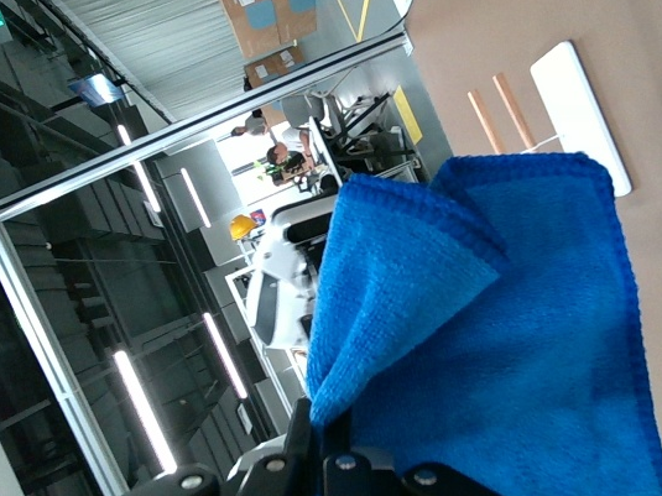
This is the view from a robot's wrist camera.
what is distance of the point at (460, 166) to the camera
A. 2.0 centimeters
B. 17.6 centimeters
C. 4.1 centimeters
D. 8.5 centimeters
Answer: B
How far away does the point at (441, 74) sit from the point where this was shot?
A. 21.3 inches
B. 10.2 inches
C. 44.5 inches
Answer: C
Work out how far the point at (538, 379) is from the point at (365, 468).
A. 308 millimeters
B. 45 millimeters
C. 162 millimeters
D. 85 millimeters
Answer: D
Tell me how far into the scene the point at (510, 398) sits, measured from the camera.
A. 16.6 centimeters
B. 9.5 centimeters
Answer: A
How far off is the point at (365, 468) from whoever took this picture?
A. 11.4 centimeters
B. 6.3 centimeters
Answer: A
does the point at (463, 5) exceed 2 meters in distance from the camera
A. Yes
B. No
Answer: B
